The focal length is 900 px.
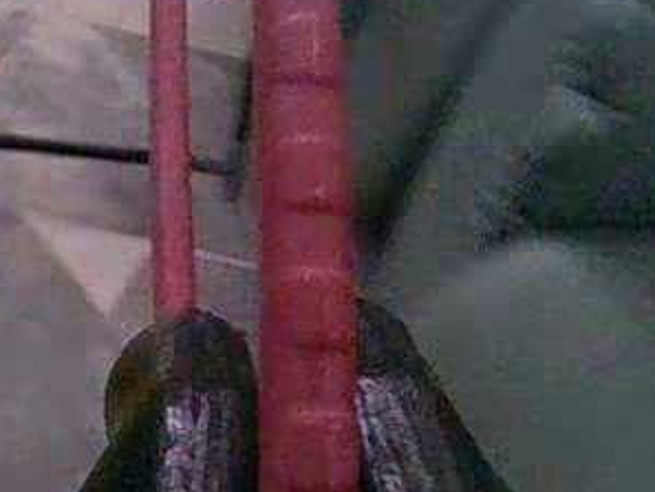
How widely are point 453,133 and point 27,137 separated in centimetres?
55.3

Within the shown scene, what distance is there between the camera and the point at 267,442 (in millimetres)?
64

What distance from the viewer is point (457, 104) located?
1.864ft

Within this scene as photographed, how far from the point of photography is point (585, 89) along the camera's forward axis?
1.563 ft

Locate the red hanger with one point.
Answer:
[303, 309]

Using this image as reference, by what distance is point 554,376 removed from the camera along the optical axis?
455 mm

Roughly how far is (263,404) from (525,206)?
1.489 ft

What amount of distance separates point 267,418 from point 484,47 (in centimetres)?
50.5

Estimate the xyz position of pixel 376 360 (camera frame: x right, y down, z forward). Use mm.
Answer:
(4, 9, 72)

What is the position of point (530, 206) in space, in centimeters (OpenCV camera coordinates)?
(10.6, -2.1, 50.3)

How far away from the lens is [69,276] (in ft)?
2.882

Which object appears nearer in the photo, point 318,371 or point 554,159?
point 318,371

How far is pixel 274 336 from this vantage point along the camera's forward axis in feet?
0.217

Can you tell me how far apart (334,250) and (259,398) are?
0.041ft

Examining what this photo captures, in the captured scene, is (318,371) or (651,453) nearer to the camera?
(318,371)

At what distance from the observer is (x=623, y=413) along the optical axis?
43.6cm

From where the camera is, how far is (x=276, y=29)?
0.073 m
